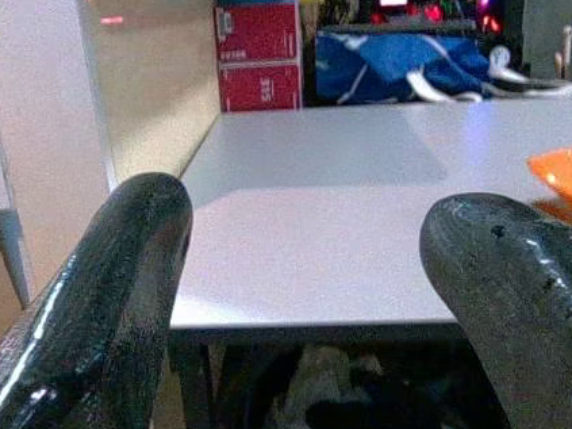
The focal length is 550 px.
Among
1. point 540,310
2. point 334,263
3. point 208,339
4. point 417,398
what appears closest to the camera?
point 540,310

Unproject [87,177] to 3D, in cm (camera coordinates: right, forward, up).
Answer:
(-17.3, 47.1, 3.2)

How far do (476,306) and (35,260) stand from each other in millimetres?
503

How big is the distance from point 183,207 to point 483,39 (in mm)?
1291

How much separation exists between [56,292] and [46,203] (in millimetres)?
461

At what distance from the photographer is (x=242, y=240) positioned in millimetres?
502

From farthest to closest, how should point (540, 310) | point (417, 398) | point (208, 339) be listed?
point (417, 398) → point (208, 339) → point (540, 310)

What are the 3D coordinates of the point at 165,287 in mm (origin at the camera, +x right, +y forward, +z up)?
(-20, 89, -12)

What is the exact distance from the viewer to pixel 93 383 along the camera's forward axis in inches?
2.32

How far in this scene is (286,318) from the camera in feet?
1.271

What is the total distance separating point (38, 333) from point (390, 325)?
340 mm

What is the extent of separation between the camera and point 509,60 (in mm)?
1244

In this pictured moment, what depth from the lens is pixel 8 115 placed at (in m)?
0.453

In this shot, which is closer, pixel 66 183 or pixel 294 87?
pixel 66 183

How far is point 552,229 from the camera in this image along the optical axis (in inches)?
3.06

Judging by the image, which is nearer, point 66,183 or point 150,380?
point 150,380

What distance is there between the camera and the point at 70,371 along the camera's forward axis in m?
0.058

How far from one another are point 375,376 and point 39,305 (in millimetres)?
971

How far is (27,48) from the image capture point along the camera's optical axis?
0.427 metres

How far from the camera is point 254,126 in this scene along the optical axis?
0.909 m

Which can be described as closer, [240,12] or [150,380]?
[150,380]

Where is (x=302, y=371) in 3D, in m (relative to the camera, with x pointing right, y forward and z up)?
(0.028, 0.996, -0.279)

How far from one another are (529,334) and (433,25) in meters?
1.301
